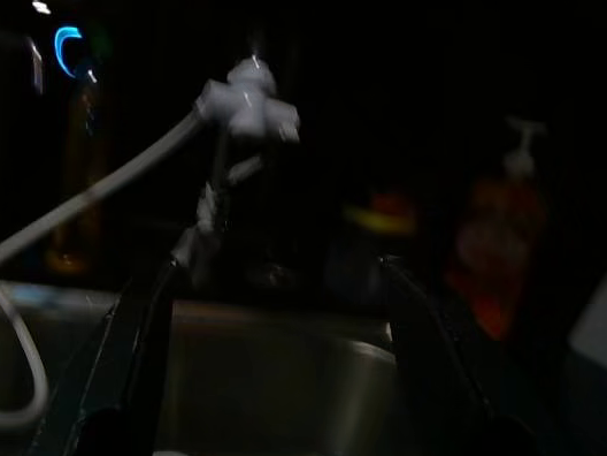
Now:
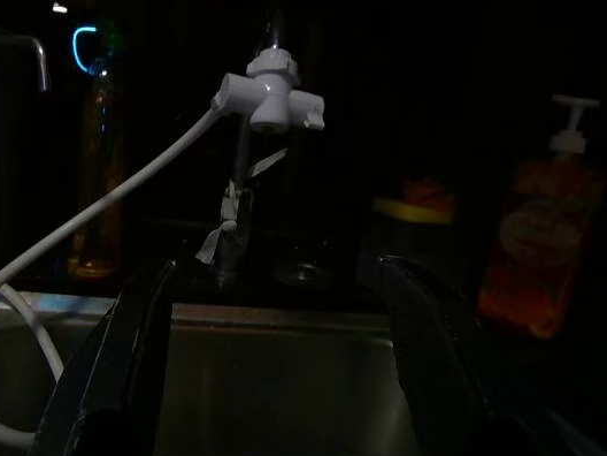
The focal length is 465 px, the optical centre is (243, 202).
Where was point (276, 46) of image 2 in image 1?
[255, 57]
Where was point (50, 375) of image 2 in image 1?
[25, 363]
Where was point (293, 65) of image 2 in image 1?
[271, 75]
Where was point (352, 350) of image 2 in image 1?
[316, 349]
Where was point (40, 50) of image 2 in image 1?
[35, 51]
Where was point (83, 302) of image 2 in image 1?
[59, 292]
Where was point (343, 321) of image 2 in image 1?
[308, 321]
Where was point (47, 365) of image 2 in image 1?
[23, 353]
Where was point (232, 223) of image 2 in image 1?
[208, 224]
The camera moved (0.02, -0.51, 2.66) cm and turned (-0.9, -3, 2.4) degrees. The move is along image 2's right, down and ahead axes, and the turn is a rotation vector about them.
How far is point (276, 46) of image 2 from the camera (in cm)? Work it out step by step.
Same point in image 1: (255, 57)
Lens distortion: small
Corrected for the turn = (255, 57) rotated by (0.9, 3, -2.4) degrees = (273, 48)
Disparity in x = 273 - 276 = -3 px, too small to triangulate
Depth by eye ~ 36.0 cm
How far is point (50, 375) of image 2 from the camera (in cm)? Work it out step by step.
Same point in image 1: (25, 363)
Lens distortion: small
Corrected for the turn = (25, 363) rotated by (0.9, 3, -2.4) degrees = (62, 360)
Disparity in y = 360 - 375 = -15 px
Pixels from centre = 360 - 202 = 158 px
Depth = (focal length * move down - pixels from centre * move ahead) / disparity = (465 * (-0.51) - 158 * 2.66) / (-15) = (-237.15 - 420.28) / (-15) = -657.43 / (-15) = 43.8 cm
